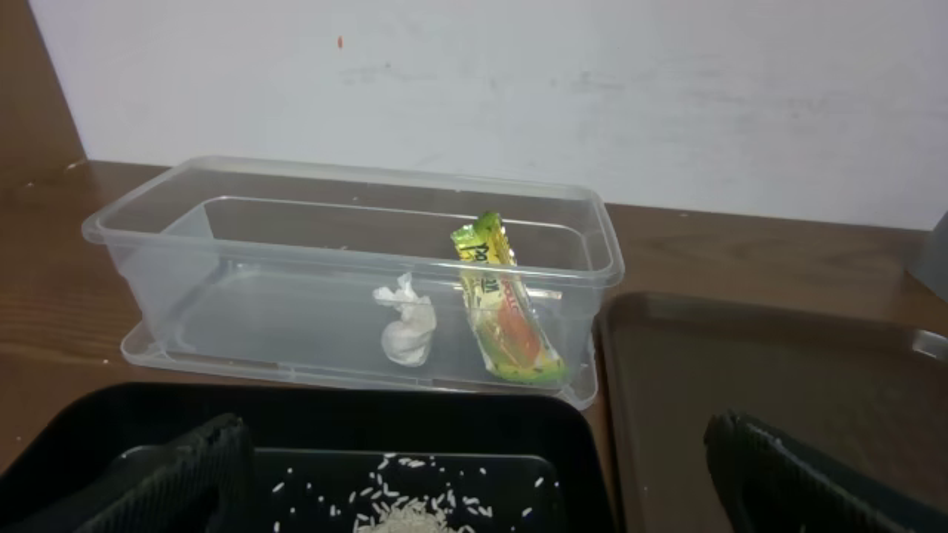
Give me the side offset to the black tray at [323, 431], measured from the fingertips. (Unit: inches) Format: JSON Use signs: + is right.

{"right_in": -3.4}

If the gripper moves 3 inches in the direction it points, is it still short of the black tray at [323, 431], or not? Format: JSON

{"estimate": true}

